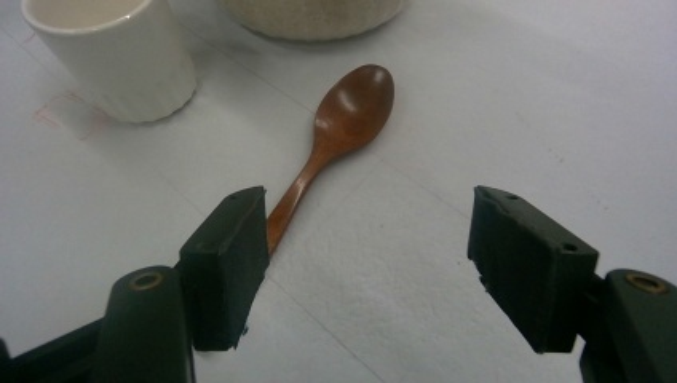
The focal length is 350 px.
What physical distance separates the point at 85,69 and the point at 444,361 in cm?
22.5

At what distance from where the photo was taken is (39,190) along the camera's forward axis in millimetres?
194

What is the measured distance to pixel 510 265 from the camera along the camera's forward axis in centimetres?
8.0

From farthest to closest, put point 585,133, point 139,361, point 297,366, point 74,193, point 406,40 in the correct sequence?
1. point 406,40
2. point 585,133
3. point 74,193
4. point 297,366
5. point 139,361

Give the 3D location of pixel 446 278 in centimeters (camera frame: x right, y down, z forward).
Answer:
(5.4, 4.4, 17.4)

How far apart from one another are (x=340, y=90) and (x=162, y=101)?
107 mm

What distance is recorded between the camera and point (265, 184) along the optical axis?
19.8cm

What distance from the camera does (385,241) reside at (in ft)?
0.599

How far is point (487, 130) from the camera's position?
8.64 inches

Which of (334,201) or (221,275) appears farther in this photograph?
(334,201)

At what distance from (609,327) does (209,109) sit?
22.3 cm

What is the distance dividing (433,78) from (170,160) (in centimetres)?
18.0

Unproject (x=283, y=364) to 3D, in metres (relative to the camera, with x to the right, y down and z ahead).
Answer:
(-0.024, 0.078, 0.155)

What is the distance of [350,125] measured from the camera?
20.6 cm

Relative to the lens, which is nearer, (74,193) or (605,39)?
(74,193)

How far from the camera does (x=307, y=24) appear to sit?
0.733ft

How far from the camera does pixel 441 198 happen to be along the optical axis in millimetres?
195

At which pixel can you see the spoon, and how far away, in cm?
(336, 131), 20.4 cm
